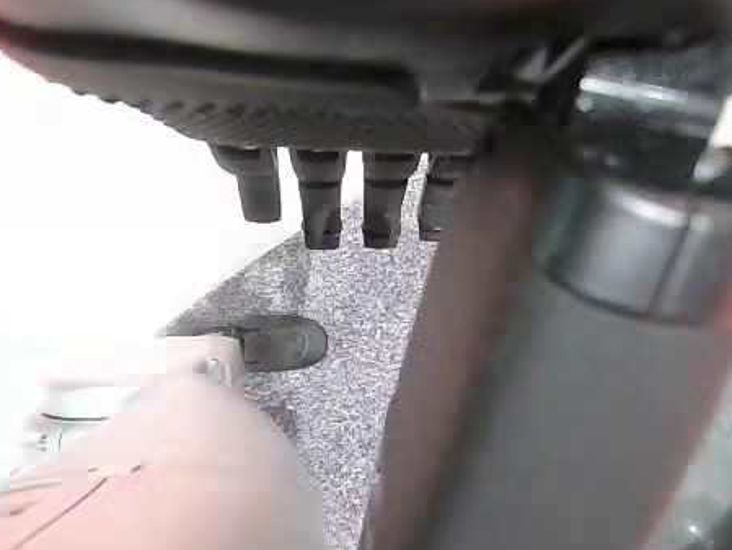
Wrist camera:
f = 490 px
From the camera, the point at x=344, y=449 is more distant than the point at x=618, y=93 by 21 inches.
